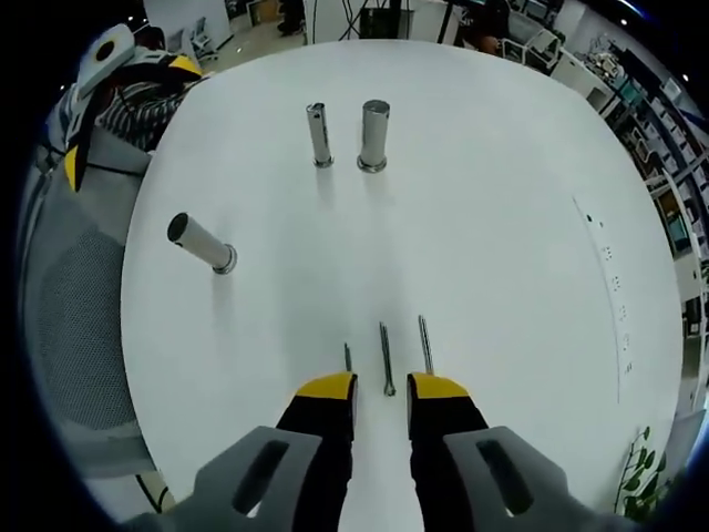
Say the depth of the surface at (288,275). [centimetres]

About 17 centimetres.

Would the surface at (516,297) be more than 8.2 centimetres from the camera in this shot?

Yes.

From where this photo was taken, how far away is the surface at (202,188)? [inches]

About 7 inches.

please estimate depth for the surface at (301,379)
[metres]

About 0.15 metres.

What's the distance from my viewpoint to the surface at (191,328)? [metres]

About 0.15 metres.

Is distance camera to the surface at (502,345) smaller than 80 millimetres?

No.

